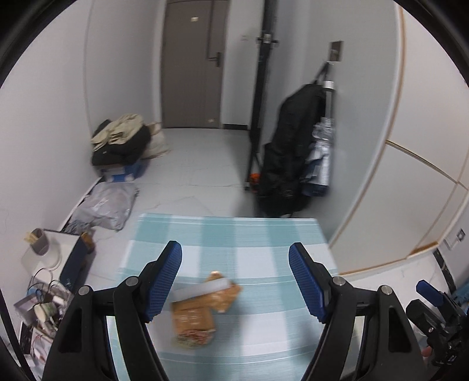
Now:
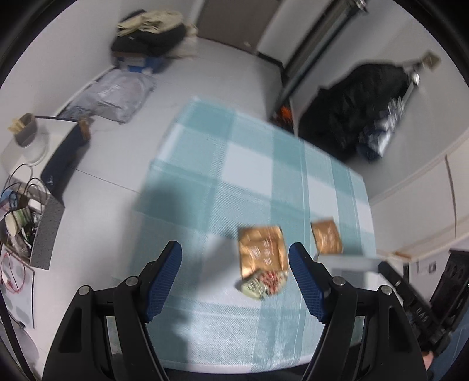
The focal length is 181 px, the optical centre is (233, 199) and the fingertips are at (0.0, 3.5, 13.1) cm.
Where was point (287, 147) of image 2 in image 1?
[216, 230]
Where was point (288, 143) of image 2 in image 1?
[218, 225]
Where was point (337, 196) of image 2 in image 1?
[275, 253]
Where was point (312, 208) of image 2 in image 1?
[242, 275]
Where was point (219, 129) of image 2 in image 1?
[158, 236]
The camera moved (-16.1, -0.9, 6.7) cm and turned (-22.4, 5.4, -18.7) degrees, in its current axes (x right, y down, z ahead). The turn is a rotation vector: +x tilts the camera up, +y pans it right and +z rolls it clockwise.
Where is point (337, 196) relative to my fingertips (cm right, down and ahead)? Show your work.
Match in image 1: (275, 253)
Lens distortion: too large to triangulate
Depth ≈ 29.9 cm
Right of the camera ≈ 19.5 cm
Down from the camera ≈ -0.6 cm
From the fingertips = (right, down, depth) − fingertips = (19.5, -0.6, 29.9) − (0.0, 3.5, 13.1) = (19.5, -4.1, 16.8) cm
Between the fingers? no
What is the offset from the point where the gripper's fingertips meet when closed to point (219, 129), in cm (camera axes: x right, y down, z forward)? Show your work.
Match in image 1: (158, 236)
Lens distortion: too large to triangulate
Depth ≈ 25.6 cm
Right of the camera ≈ -2.2 cm
Down from the camera ≈ -10.4 cm
From the fingertips = (right, down, depth) − fingertips = (-2.2, -10.4, 25.6) − (0.0, 3.5, 13.1) = (-2.2, -13.9, 12.5) cm
Between the fingers? no
